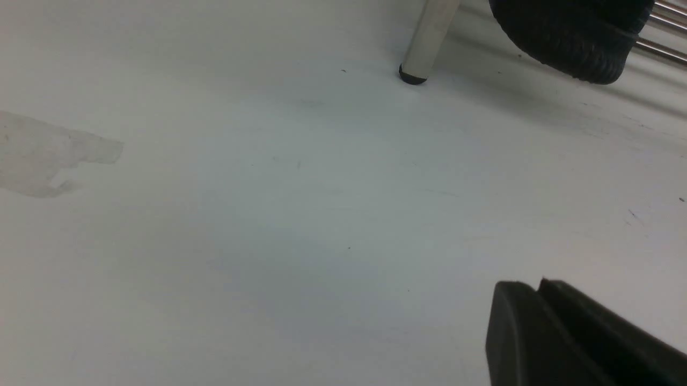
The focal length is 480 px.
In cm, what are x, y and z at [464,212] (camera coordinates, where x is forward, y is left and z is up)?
(28.3, -6.8, -0.7)

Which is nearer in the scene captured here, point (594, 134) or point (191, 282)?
point (191, 282)

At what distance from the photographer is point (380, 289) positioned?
23.2cm

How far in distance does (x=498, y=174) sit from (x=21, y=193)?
0.870 ft

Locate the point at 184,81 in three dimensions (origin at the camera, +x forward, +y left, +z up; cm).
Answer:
(30.5, 10.2, 7.4)

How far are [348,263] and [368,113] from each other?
12.3 centimetres

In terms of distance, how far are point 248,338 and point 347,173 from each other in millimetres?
112

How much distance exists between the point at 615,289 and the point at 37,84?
13.51 inches

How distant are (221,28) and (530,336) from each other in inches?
12.89

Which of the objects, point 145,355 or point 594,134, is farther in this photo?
point 594,134

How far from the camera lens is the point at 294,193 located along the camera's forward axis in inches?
10.24

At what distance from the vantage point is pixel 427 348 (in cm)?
21.7

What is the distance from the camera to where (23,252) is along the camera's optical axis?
207 mm

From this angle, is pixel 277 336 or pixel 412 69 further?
pixel 412 69

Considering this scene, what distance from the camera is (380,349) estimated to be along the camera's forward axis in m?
0.21

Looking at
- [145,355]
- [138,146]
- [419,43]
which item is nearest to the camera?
[145,355]

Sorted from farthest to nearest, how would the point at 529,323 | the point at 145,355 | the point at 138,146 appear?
the point at 138,146, the point at 145,355, the point at 529,323

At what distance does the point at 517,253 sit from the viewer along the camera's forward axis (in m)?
0.27

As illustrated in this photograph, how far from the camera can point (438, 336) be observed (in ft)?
0.73

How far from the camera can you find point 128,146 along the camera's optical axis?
10.23 inches

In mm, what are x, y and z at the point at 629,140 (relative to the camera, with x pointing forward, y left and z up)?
(396, -230, 48)

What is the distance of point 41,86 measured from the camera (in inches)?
10.74

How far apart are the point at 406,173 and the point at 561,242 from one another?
100 mm
